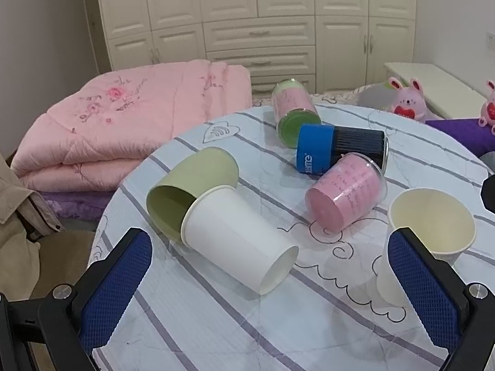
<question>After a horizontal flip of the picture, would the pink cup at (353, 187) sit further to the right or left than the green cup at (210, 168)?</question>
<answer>Left.</answer>
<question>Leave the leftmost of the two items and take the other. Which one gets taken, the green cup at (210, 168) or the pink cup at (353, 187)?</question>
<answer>The pink cup.</answer>
